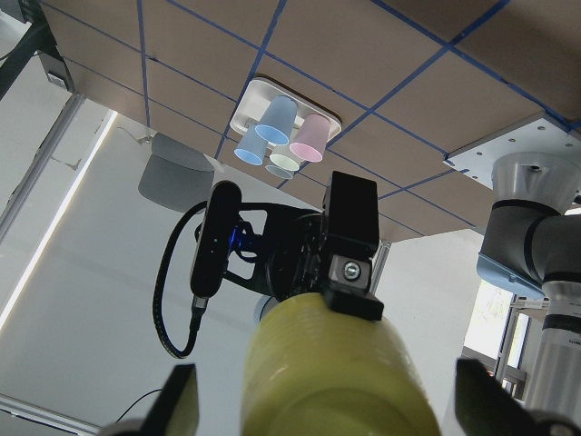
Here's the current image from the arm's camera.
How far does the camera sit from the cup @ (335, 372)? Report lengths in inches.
6.3 inches
